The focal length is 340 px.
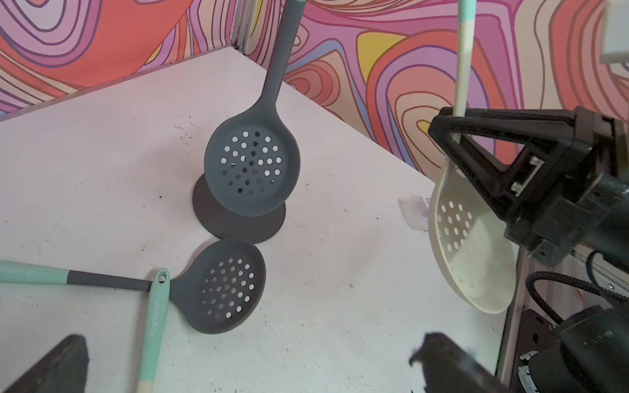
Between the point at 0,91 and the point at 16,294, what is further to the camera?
the point at 0,91

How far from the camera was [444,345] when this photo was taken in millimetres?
97

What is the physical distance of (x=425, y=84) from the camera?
695 mm

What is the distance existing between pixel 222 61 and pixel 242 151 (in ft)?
1.521

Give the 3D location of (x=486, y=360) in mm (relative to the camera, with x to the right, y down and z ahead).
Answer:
(204, 186, 491)

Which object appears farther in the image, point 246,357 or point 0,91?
point 0,91

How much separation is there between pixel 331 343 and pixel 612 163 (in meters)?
0.304

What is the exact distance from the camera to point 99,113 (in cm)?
51.1

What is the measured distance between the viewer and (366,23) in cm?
69.7

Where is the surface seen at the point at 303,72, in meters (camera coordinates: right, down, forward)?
(-0.031, -0.287, 0.826)

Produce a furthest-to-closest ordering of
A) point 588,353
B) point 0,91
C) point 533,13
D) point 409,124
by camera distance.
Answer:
point 409,124 → point 533,13 → point 0,91 → point 588,353

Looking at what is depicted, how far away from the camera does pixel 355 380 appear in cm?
40.8

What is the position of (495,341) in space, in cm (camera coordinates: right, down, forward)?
(22.8, 17.2, 51.8)

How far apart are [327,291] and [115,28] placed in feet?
1.811

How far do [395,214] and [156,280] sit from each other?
39.4cm

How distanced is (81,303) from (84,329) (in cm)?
2.8

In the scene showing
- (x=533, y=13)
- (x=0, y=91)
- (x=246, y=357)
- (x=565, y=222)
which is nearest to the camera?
(x=565, y=222)

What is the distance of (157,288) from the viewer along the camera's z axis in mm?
364

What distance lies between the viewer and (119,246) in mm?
392

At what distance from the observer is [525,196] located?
0.257m

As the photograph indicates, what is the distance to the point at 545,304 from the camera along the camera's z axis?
23.26 inches

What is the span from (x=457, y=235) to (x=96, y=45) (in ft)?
2.020

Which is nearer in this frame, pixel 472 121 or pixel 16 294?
pixel 472 121
